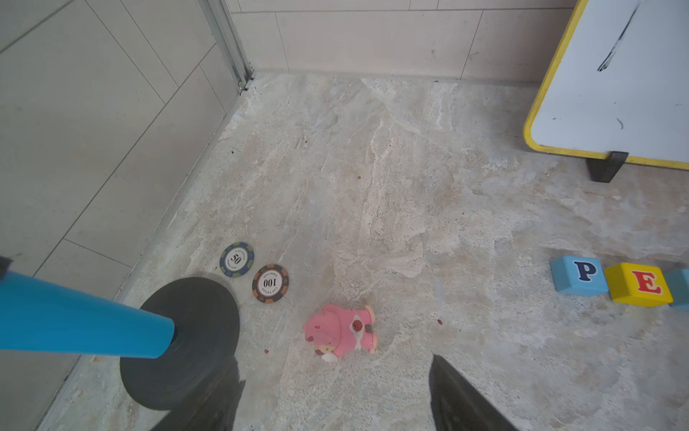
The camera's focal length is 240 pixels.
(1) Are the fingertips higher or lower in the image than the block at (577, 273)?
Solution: lower
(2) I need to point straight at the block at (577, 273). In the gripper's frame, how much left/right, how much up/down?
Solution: 21.2 centimetres right and 4.0 centimetres down
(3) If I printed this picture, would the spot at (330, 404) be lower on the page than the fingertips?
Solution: yes
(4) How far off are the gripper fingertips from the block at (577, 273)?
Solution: ~24.1 centimetres
